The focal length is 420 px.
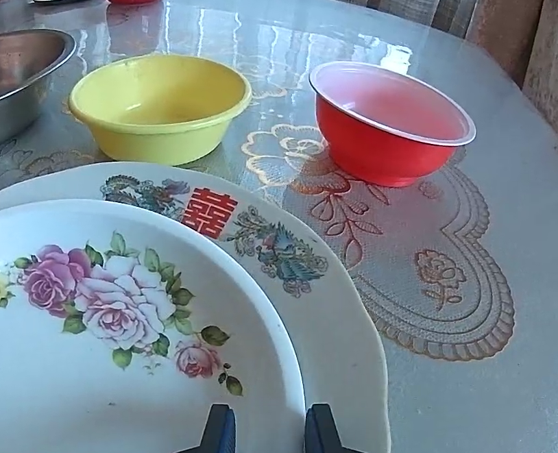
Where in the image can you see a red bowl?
(388, 127)

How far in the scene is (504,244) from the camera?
10.40 inches

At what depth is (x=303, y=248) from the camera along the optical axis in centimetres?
16.7

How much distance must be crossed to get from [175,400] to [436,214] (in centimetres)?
21.0

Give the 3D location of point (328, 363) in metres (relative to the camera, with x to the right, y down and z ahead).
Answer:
(0.017, 0.046, 0.135)

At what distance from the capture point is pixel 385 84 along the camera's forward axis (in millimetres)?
308

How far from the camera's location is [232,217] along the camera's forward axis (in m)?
0.178

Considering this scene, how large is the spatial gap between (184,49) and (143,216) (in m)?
0.327

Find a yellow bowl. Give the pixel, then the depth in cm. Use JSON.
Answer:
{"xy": [159, 107], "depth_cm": 29.9}

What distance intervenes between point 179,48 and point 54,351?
37.5 centimetres

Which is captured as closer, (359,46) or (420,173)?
(420,173)

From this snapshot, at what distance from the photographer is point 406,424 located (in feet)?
0.521

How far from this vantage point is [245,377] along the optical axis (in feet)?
0.428

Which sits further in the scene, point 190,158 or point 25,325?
point 190,158

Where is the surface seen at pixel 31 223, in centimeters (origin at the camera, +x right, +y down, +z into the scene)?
(-9.8, -0.5, 14.8)

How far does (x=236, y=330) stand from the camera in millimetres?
140

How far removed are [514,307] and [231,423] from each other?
196mm

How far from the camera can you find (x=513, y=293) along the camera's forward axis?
9.08 inches

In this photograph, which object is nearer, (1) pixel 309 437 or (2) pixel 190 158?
(1) pixel 309 437
